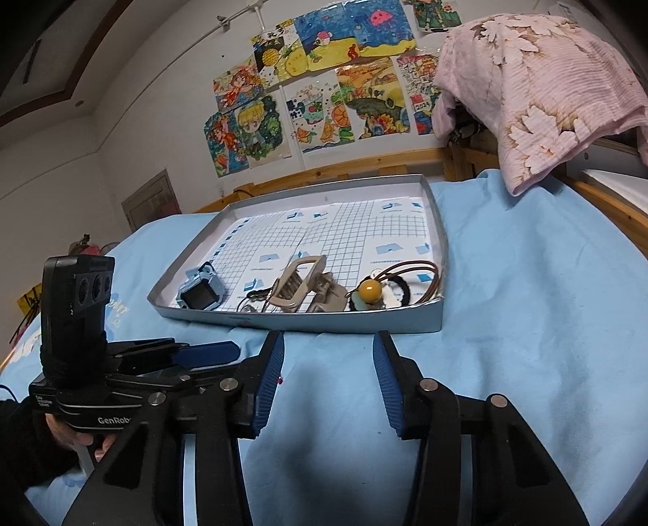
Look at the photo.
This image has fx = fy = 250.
direct distance pixel (408, 389)–pixel (521, 404) (mm)	57
pixel (344, 429) or pixel (521, 404) in front	pixel (521, 404)
pixel (408, 389) distance to camera (mm)	76
depth to pixel (293, 477) (mm)	87
